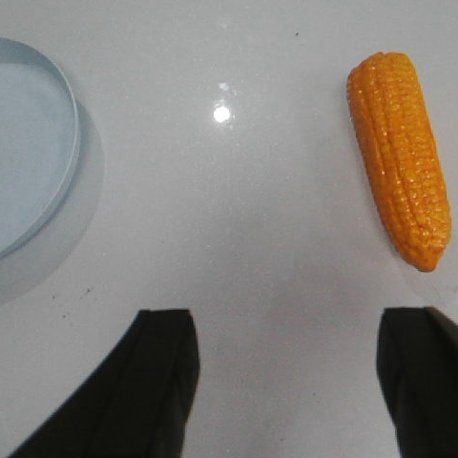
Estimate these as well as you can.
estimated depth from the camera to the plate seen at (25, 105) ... 14.0 inches
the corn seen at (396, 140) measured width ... 1.6 inches
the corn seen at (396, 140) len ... 5.3 inches
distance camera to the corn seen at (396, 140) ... 10.6 inches
